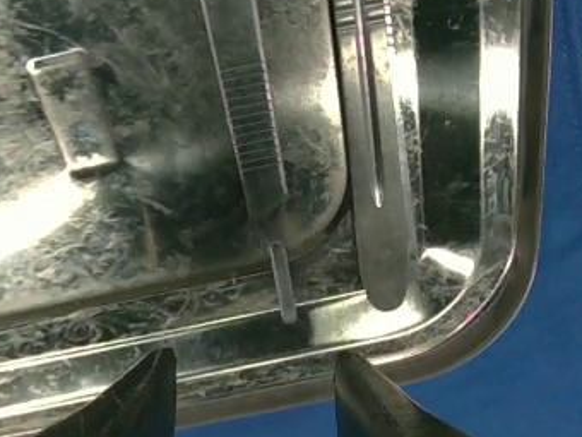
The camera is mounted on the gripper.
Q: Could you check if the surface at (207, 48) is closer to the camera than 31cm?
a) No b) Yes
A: b) Yes
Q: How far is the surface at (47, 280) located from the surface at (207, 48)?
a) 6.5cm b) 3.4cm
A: a) 6.5cm
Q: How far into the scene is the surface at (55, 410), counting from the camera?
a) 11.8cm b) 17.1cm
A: b) 17.1cm
